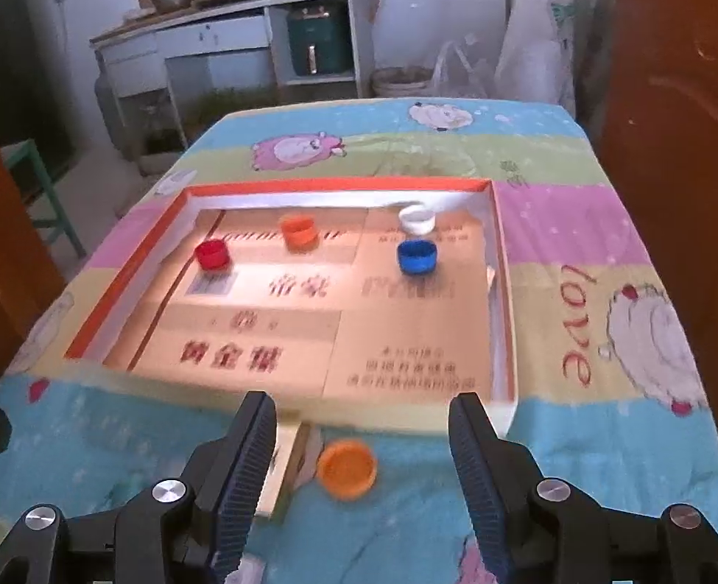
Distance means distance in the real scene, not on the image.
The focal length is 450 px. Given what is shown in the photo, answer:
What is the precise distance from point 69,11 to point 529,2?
2.483 m

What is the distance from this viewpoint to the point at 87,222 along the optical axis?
71.02 inches

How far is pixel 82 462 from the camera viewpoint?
24.5 cm

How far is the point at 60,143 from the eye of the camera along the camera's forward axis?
2.322 metres

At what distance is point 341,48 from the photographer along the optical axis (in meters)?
1.601

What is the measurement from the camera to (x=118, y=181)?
6.763 feet

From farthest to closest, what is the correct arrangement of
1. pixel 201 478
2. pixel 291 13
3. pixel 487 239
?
pixel 291 13
pixel 487 239
pixel 201 478

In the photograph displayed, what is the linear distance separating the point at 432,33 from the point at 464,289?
75.13 inches

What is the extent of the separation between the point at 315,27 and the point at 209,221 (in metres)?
1.478

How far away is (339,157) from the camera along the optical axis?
0.509 m

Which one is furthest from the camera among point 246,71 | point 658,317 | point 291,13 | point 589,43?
point 246,71

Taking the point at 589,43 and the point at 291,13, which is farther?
the point at 291,13

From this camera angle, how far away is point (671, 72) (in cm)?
59.2

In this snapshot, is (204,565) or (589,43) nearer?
(204,565)

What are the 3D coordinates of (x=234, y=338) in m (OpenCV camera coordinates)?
(-0.088, 0.033, 0.314)

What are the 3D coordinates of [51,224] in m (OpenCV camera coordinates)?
(-1.236, -0.266, 1.509)

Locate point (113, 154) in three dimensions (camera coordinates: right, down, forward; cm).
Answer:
(-148.1, -82.3, 236.8)

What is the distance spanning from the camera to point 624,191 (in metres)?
0.879

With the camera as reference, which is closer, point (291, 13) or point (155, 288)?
point (155, 288)

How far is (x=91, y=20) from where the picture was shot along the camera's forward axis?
1.944 m

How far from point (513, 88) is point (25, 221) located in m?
1.431

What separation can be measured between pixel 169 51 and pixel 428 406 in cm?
190.9

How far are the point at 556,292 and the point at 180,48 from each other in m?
1.824
